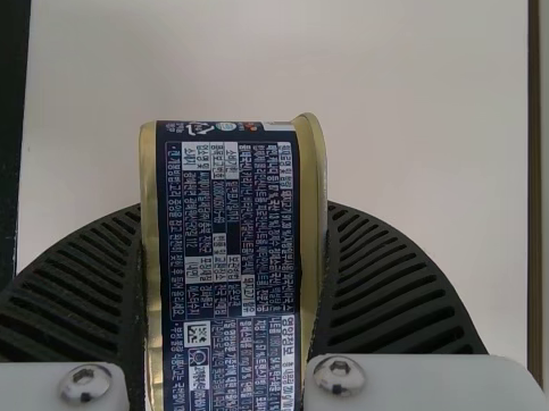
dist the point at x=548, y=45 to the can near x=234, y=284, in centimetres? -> approximately 31.5 cm
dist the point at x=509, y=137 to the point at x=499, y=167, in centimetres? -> approximately 2.2 cm
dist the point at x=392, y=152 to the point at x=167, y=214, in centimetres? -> approximately 19.7 cm
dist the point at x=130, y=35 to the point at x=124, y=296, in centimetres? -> approximately 18.0 cm
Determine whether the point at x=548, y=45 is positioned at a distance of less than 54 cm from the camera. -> yes
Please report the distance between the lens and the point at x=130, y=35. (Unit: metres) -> approximately 0.227 m
